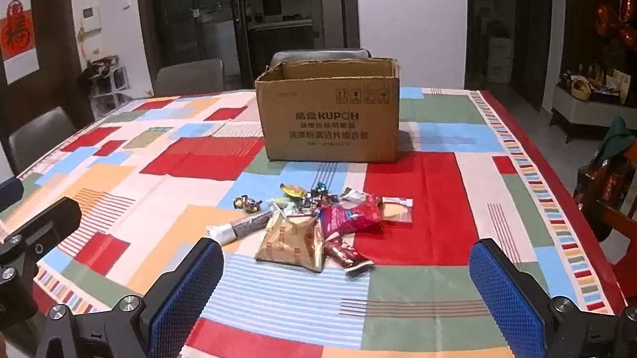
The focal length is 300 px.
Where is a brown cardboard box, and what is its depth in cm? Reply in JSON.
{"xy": [335, 108], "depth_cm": 46.7}
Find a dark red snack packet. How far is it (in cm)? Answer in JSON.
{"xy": [346, 255], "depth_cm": 31.0}
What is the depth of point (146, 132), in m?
0.719
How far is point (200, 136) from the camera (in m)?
0.665
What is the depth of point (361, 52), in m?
0.955
